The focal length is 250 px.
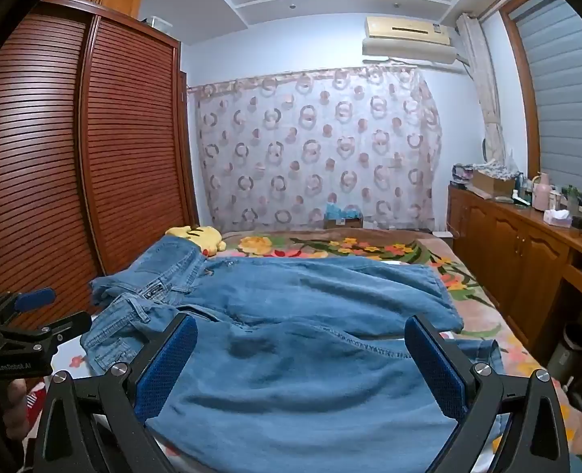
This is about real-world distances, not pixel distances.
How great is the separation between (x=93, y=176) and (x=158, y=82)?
675 mm

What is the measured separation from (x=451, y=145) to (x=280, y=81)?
157.5 centimetres

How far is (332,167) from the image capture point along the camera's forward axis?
2127mm

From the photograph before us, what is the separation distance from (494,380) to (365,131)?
222.3 cm

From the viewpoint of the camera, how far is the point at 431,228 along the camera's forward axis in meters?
2.038

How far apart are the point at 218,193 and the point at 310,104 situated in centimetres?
115.8

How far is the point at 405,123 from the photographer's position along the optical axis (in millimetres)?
1911

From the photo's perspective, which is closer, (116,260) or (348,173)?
(116,260)

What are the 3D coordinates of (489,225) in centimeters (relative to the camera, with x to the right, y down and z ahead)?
(124.7, -9.1, 131.1)

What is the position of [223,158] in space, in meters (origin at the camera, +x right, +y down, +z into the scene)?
(-0.620, -0.721, 2.296)

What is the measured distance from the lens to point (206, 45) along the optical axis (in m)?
2.079

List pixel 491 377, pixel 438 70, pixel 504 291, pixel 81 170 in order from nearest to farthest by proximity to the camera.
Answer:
pixel 491 377
pixel 81 170
pixel 504 291
pixel 438 70

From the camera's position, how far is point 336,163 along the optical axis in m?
2.113

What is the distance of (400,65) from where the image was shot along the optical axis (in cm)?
178.4

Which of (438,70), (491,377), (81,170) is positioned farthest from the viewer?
(438,70)

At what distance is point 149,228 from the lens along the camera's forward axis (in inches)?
46.03

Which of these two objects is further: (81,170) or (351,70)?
(351,70)

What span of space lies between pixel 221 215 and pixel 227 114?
964 mm

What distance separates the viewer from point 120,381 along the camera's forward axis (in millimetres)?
67

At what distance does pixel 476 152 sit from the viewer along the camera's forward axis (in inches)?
71.12

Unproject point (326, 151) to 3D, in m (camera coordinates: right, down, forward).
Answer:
(0.295, -0.711, 2.106)

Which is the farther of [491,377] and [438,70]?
[438,70]

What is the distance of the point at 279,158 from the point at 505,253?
1.854 metres
